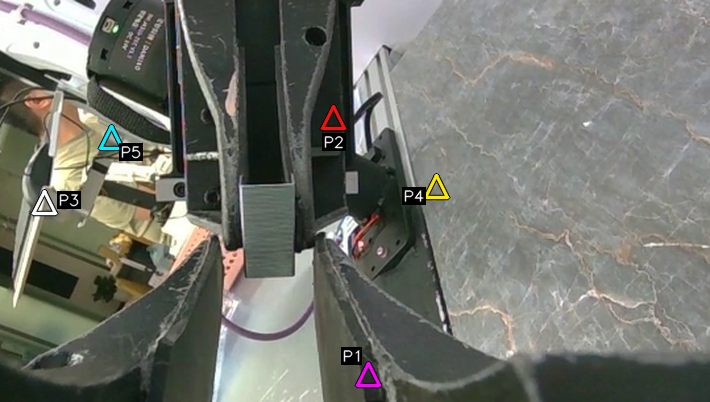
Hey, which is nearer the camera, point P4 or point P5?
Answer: point P4
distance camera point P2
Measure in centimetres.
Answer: 21 cm
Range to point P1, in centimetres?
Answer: 8 cm
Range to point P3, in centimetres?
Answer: 75 cm
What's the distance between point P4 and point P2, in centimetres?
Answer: 34 cm
